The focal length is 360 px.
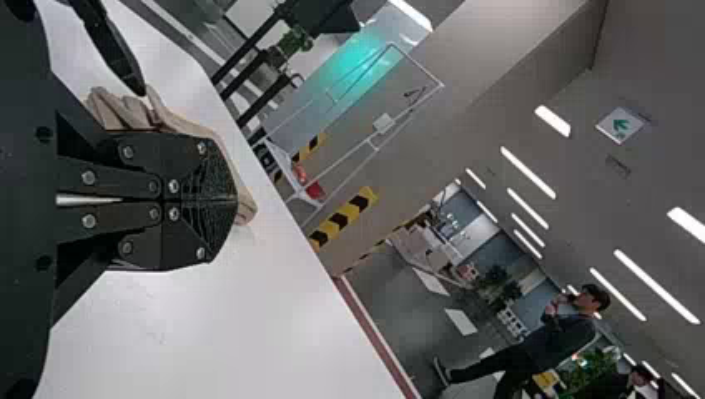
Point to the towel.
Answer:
(187,127)

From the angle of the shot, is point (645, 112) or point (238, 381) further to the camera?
point (645, 112)

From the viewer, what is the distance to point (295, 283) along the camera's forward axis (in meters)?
0.568

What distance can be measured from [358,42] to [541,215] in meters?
6.487

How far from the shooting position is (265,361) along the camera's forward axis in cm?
38.5

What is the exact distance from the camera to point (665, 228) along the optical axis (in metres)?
3.761

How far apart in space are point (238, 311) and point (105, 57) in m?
0.392

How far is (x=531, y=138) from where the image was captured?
5.113 meters

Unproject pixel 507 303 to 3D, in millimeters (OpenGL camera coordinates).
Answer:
(5430, -3820, -13016)

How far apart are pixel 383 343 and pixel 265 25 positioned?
252.4cm

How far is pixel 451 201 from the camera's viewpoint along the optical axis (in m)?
12.394

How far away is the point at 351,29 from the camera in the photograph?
7.993ft

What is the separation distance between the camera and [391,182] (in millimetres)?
2465

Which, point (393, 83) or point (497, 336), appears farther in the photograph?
point (497, 336)

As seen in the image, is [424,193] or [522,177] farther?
[522,177]

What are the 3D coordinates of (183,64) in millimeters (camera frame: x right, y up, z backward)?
(-449, 345, -924)

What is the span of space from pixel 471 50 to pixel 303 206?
1.551m

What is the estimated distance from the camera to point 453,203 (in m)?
12.394
